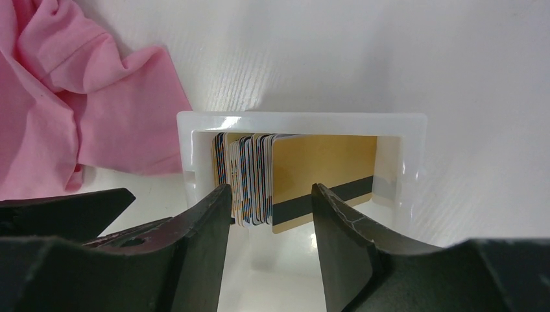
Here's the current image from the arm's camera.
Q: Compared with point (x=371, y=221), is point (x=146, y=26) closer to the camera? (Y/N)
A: N
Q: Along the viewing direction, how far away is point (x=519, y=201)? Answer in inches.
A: The camera is separated from point (x=519, y=201) by 7.7 in.
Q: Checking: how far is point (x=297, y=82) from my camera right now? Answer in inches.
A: Point (x=297, y=82) sits 8.0 in from the camera.
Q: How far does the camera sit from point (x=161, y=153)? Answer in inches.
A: Point (x=161, y=153) is at a depth of 9.0 in.
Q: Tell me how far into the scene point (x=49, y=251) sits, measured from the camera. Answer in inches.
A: From the lens, point (x=49, y=251) is about 1.3 in away.
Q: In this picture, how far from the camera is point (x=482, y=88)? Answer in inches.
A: The z-distance from the camera to point (x=482, y=88) is 7.1 in.
